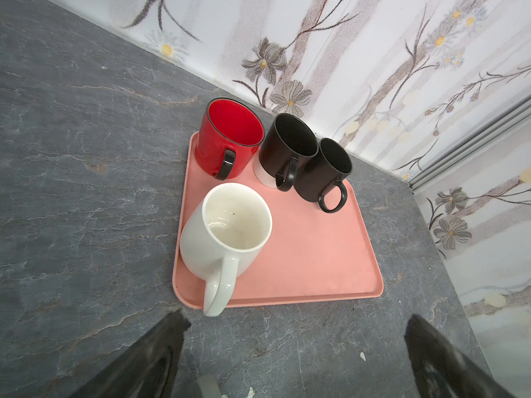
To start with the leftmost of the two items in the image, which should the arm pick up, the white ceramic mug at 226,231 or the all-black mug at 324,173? the white ceramic mug
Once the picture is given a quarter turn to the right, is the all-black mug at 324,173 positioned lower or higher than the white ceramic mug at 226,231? lower
